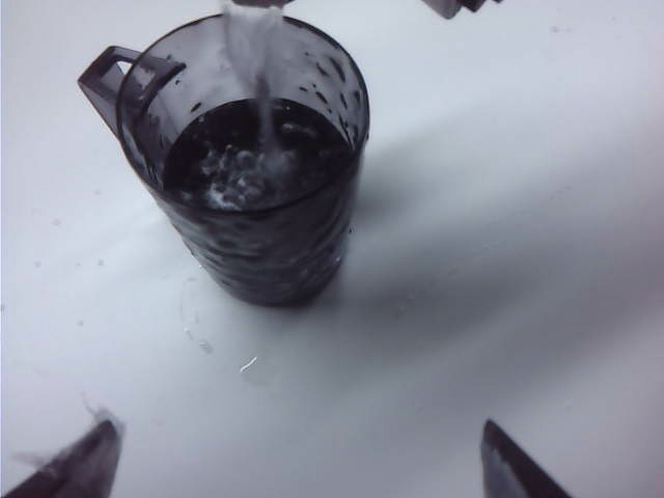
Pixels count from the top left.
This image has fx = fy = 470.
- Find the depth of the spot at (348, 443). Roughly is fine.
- 20 cm
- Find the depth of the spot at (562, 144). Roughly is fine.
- 26 cm
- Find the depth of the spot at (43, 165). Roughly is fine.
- 24 cm
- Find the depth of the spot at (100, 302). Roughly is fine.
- 22 cm
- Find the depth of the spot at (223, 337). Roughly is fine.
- 21 cm
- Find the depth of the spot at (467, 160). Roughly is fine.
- 26 cm
